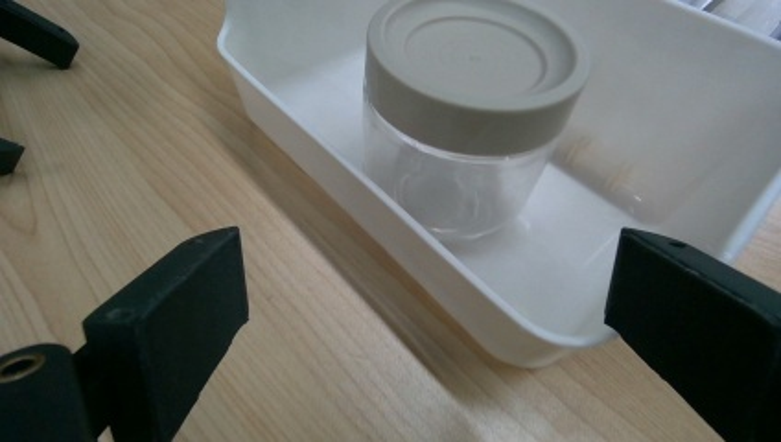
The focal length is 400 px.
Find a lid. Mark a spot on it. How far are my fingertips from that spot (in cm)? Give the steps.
Where the fingertips would meet: pixel (421, 244), depth ≈ 11.2 cm
Lid: pixel (477, 63), depth ≈ 14.5 cm
Ahead = object depth - fingertip depth = 14.5 - 11.2 = 3.3 cm
Right of the fingertips ≈ 2.3 cm
Down from the fingertips ≈ -6.4 cm
Total distance = √(ahead² + right² + down²) = √(3.3² + 2.3² + (-6.4)²) = 7.6 cm
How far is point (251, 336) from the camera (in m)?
0.166
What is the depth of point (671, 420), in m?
0.156
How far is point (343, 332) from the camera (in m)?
0.170
